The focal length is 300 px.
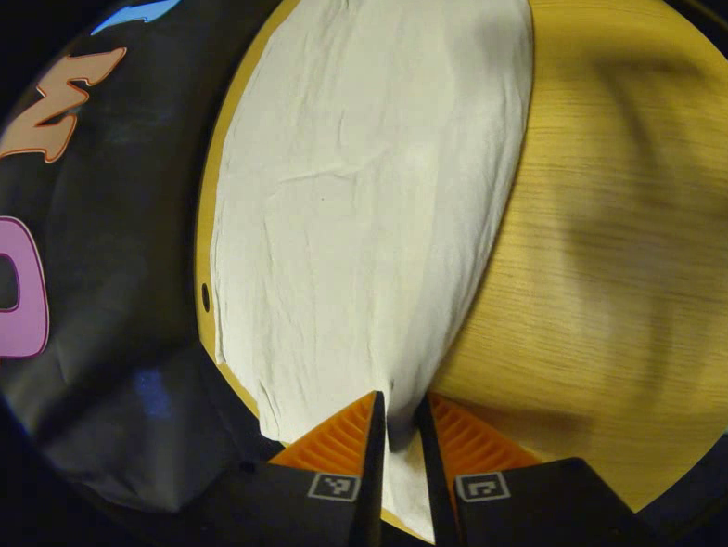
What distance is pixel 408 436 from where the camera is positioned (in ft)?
0.416

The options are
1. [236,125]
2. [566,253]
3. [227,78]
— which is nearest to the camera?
[566,253]

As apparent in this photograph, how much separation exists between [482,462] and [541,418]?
0.116 feet

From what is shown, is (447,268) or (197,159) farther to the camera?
(197,159)

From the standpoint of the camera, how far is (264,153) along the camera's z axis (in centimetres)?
24.8

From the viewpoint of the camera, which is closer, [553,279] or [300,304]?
[553,279]

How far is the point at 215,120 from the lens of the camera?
0.510 metres

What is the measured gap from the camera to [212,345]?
48.5 cm

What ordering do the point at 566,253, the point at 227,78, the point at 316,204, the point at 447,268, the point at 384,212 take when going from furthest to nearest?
the point at 227,78 > the point at 316,204 > the point at 384,212 > the point at 447,268 > the point at 566,253

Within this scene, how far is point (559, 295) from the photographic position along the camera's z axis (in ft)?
0.273

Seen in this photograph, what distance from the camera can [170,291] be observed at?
519 mm

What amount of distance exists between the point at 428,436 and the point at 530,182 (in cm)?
11.2

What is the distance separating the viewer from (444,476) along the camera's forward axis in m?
0.067

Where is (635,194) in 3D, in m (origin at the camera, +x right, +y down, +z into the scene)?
(0.082, -0.028, 0.059)

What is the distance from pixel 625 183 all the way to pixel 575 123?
0.097 ft

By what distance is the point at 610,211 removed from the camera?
6.7 cm

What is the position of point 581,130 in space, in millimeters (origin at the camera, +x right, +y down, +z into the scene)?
(71, -56, 69)

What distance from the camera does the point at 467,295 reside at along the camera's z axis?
4.19 inches

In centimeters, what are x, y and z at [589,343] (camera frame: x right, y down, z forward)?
(7.4, 2.7, 7.5)

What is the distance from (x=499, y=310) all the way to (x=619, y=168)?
73 millimetres

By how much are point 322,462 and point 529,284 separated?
9.9 centimetres

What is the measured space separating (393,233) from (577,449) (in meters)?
0.134

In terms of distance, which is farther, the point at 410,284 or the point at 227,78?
the point at 227,78
